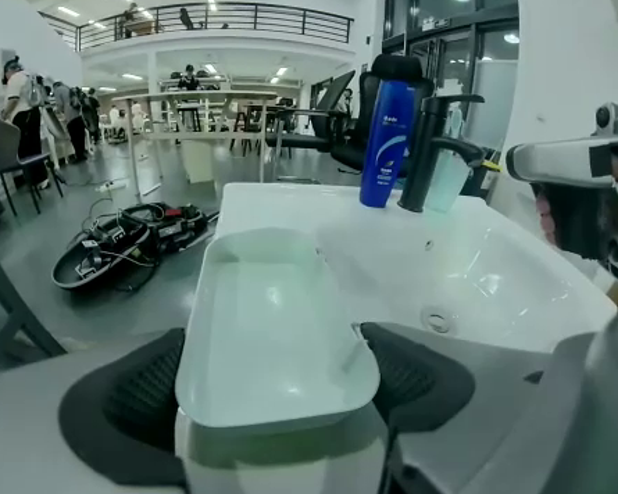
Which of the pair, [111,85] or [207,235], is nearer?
[207,235]

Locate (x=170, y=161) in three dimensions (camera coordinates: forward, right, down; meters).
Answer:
(2.071, -1.676, -1.042)

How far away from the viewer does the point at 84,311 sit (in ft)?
1.508

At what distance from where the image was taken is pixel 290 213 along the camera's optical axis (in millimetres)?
264

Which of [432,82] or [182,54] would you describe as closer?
[432,82]

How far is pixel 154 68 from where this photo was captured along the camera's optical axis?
2965 mm

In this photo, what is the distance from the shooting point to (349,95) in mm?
4170

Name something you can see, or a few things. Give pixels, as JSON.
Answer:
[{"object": "dish", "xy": [270, 305]}]

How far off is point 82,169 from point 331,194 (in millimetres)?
3217

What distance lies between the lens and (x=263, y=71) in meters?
4.723

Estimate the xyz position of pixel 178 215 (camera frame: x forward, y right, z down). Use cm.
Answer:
(94.5, -67.4, -15.6)

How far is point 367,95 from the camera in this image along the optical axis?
1.258 metres

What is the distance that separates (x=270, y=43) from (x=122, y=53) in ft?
11.606

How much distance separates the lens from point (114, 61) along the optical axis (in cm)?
249.1

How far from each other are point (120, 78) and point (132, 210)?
6342 mm

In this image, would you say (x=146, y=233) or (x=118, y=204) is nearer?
(x=146, y=233)

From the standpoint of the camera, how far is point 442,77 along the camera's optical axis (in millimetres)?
2626

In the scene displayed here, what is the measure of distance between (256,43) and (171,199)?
4791mm
